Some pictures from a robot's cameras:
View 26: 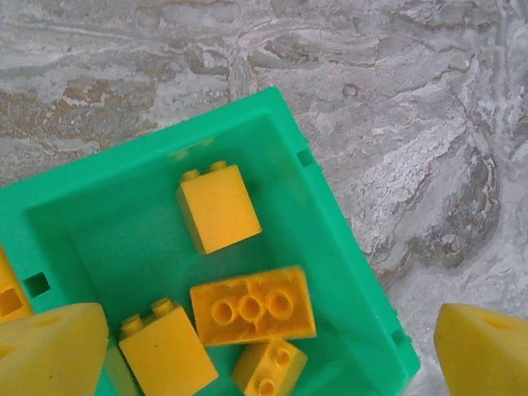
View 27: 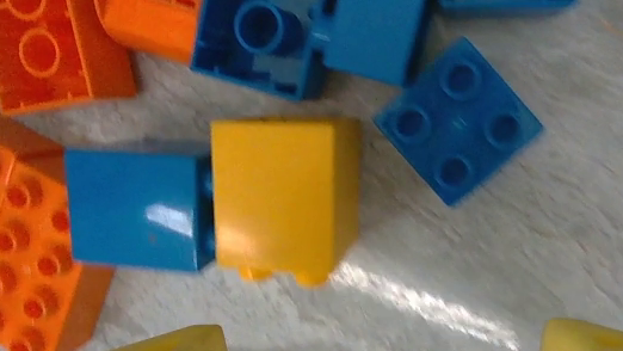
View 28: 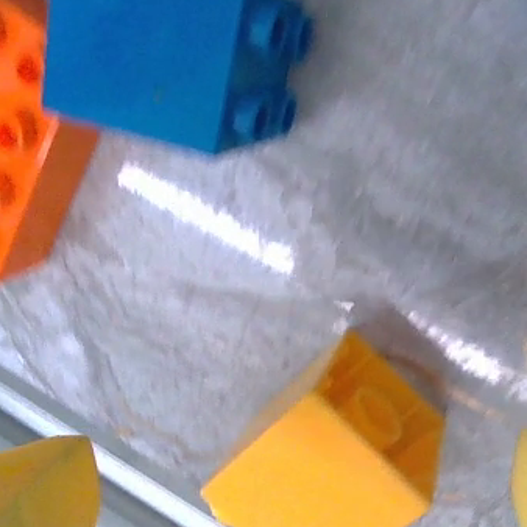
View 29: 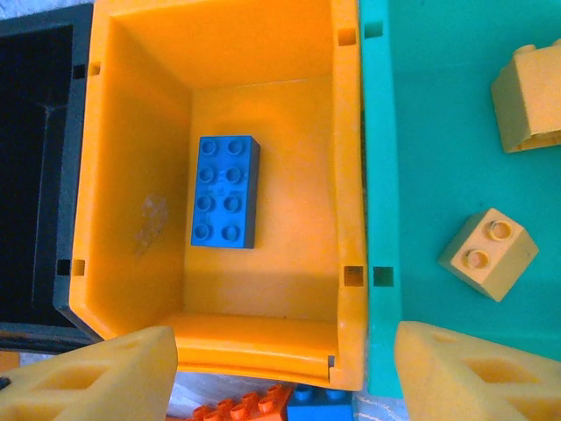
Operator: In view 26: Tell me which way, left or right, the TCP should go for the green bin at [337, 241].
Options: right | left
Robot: right
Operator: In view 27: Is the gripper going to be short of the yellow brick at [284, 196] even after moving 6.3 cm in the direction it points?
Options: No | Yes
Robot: No
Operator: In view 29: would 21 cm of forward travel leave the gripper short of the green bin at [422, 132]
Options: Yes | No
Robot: No
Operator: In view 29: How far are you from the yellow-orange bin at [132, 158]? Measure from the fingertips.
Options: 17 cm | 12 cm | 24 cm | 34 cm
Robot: 12 cm
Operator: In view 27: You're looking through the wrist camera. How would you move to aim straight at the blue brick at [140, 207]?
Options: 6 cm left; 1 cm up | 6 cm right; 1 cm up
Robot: 6 cm left; 1 cm up
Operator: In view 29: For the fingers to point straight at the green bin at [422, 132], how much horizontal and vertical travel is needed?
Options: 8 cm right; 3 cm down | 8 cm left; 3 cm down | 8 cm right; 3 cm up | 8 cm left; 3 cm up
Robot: 8 cm right; 3 cm up
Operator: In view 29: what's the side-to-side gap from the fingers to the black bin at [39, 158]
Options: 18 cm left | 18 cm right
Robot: 18 cm left
